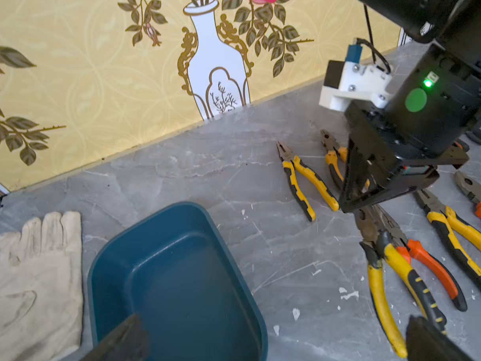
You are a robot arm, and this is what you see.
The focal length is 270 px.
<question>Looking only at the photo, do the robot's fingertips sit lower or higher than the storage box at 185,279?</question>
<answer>Lower.</answer>
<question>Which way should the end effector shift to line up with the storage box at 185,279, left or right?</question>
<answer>Left.</answer>
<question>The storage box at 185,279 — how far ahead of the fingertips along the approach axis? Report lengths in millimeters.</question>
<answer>Roughly 214 millimeters.</answer>
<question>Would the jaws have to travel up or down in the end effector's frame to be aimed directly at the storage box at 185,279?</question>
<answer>Down.</answer>
